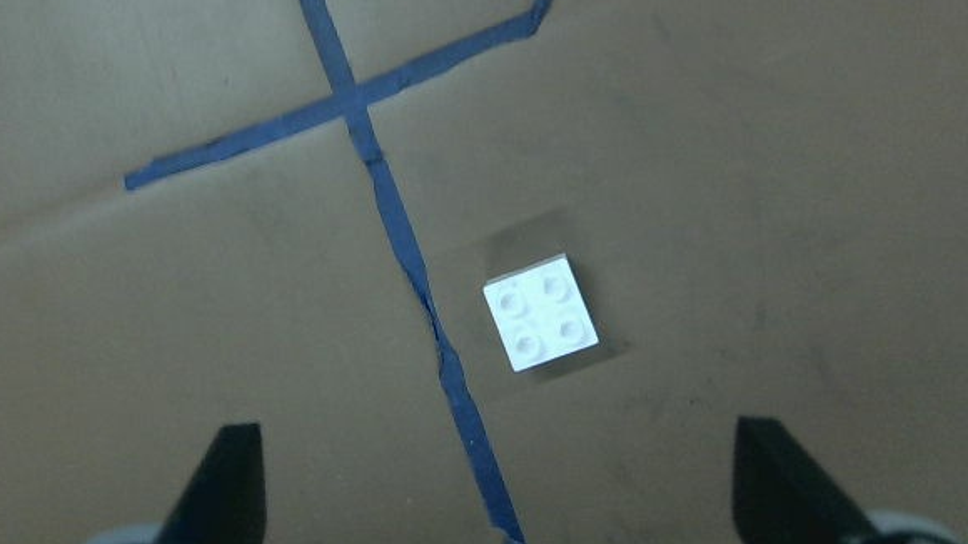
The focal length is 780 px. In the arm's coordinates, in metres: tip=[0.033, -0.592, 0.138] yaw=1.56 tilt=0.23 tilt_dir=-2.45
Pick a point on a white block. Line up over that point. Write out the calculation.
White block: at (536, 302)
Spot straight below the gripper: (522, 345)
Gap right in the picture ~ 0.006 m
Gap up in the picture ~ 0.014 m
Picture right, in the arm's axes = (cos(yaw), sin(yaw)) = (cos(1.56), sin(1.56)) = (0.011, 1.000)
Picture up, in the arm's axes = (-sin(yaw), cos(yaw)) = (-1.000, 0.011)
Move = gap right * picture right + gap up * picture up = 0.006 * (0.011, 1.000) + 0.014 * (-1.000, 0.011) = (-0.014, 0.006) m
Goal = tip + move = (0.033, -0.592) + (-0.014, 0.006) = (0.019, -0.586) m
Distance to move = sqrt((-0.014)**2 + 0.006**2) = 0.015 m
Lined up before moving (within 0.02 m)? 0.015 < 0.02, so yes
